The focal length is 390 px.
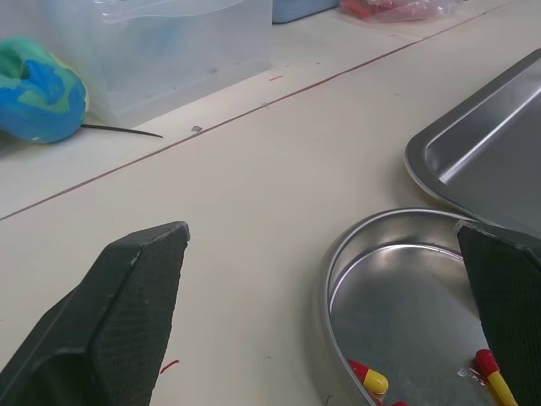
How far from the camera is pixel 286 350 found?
0.163 meters

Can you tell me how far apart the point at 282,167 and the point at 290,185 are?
0.019 meters

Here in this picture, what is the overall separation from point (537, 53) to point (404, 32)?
14.9 centimetres

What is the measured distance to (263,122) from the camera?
0.992ft

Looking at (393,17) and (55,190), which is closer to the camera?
(55,190)

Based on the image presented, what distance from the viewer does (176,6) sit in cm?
26.0

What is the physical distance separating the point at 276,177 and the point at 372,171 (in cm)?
6.2

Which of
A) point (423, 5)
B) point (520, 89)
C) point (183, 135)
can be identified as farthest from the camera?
point (423, 5)

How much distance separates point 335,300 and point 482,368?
0.065 m

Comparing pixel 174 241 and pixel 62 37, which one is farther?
pixel 62 37

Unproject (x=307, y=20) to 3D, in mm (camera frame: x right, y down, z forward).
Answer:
(46, -227, 484)

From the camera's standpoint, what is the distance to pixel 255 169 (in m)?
0.258

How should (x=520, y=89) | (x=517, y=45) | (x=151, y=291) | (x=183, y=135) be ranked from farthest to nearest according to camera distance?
1. (x=517, y=45)
2. (x=520, y=89)
3. (x=183, y=135)
4. (x=151, y=291)

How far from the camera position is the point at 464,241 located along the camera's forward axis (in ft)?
0.305

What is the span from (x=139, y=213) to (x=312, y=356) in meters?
0.127

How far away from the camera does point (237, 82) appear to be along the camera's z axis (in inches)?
13.84

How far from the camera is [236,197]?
23.7cm

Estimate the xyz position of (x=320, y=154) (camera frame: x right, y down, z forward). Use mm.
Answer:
(34, -33, 268)

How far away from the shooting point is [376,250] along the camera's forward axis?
199 mm

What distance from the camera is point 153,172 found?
0.257 metres

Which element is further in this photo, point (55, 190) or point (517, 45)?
point (517, 45)

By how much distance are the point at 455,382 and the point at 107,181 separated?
0.218m

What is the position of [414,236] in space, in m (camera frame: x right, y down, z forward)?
(0.076, 0.018, 0.203)
